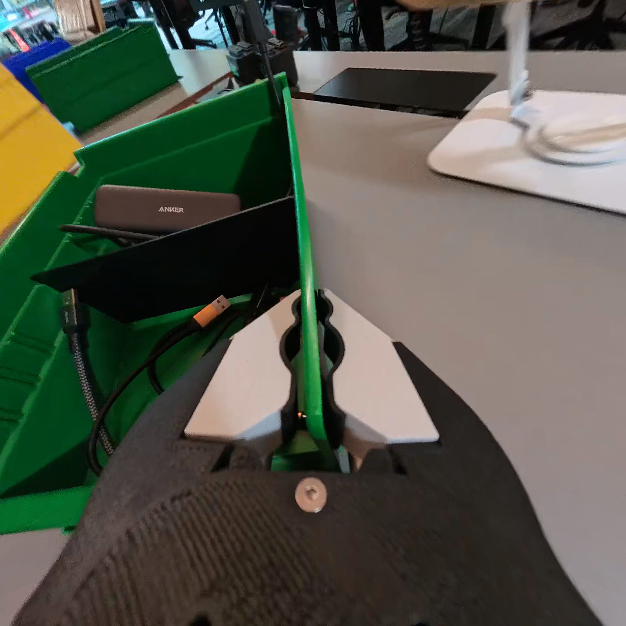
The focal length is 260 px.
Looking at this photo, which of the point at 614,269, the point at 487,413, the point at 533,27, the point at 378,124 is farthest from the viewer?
the point at 533,27

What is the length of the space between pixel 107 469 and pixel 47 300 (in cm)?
20.8

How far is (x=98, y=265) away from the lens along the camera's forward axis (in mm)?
186

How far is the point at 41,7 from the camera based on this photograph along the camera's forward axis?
152.55 inches

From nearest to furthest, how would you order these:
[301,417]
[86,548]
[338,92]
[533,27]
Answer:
[86,548], [301,417], [338,92], [533,27]

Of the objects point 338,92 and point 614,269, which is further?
point 338,92

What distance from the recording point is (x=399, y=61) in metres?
0.43

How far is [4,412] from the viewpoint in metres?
0.16

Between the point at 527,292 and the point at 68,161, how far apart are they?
547 millimetres

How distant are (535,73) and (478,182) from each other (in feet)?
0.72

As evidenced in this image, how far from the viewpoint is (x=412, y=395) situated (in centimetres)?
7.4

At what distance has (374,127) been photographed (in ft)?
1.13

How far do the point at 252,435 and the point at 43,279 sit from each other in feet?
0.74

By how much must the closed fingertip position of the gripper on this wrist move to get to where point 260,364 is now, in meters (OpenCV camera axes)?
(-0.017, 0.031, -0.068)

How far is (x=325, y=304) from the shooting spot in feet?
0.39

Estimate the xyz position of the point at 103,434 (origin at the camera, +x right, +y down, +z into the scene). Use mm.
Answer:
(-141, 81, 176)

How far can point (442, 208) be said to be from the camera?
0.24 m

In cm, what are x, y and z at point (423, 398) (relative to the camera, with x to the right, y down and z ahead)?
(3.1, 2.4, 7.3)

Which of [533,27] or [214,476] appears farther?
[533,27]

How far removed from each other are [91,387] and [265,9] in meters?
4.15

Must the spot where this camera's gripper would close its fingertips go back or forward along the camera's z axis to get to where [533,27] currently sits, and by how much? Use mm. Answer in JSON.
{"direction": "forward", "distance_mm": 1629}

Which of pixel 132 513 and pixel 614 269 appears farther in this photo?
pixel 614 269

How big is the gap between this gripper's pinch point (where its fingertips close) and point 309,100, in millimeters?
437

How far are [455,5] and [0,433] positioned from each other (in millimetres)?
390

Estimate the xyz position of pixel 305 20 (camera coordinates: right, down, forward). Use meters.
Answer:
(-0.050, -2.084, 1.872)

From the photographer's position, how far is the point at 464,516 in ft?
0.15

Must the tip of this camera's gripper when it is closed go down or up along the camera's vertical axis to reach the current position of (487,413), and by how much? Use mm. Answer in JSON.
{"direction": "down", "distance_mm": 73}
